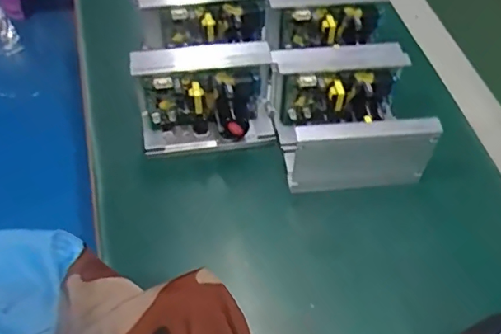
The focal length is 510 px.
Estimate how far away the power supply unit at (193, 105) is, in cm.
50.9
